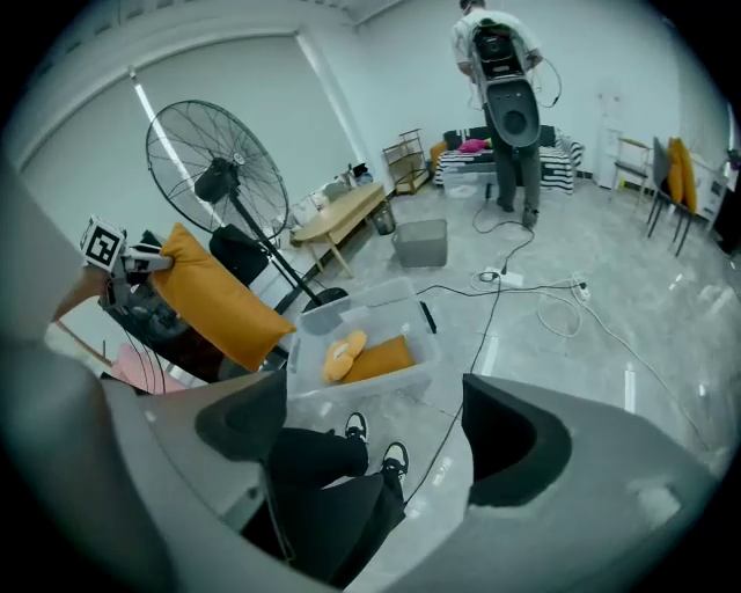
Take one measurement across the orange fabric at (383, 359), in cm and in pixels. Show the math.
True size ≈ 29.5 cm
Edges: (346, 374), (408, 350)
Size in pixels = √((408 − 346)² + (374 − 350)²) = 66 px
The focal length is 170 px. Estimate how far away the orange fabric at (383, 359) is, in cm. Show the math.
Depth = focal length × true size ÷ size in pixels = 170 × 29.5 ÷ 66 = 76.0 cm
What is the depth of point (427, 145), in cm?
209.4
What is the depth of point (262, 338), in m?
0.336
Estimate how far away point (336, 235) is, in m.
1.200
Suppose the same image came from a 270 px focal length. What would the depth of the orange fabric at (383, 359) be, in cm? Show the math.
Depth = focal length × true size ÷ size in pixels = 270 × 29.5 ÷ 66 = 120.7 cm
